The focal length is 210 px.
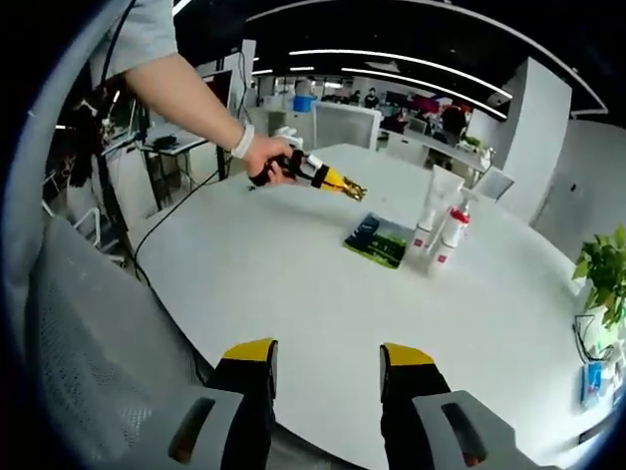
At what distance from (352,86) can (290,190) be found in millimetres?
5308

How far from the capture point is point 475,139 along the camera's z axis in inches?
144.01

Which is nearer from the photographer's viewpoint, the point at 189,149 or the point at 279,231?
the point at 279,231

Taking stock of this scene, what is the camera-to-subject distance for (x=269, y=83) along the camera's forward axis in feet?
13.35

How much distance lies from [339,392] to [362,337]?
8.3 cm

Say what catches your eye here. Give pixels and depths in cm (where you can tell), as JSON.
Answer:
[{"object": "white counter", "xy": [291, 286], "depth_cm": 31.2}, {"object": "white spray bottle", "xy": [452, 235], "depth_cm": 29.4}, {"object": "tall white tube", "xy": [429, 209], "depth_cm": 32.5}, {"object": "potted plant", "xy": [602, 270]}, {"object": "flat dark packet", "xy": [378, 239], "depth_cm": 41.8}]

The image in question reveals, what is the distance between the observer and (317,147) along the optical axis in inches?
52.98

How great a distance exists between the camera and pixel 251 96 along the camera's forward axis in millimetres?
3210

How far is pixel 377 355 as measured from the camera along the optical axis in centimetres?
23.0

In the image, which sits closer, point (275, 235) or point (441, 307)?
point (441, 307)

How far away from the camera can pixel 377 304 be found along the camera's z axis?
0.969 ft

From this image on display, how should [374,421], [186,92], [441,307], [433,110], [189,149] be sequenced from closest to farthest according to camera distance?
1. [374,421]
2. [186,92]
3. [441,307]
4. [189,149]
5. [433,110]

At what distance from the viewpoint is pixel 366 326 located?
26.5cm

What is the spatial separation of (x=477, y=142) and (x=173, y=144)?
18.723ft

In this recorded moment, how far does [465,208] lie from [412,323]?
0.702 ft

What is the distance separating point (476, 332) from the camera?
0.810 feet

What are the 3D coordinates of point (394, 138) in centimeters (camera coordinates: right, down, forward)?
(88.4, -109.1, 204.8)

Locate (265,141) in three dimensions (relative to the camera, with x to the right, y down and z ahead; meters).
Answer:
(-0.090, -0.177, 0.362)
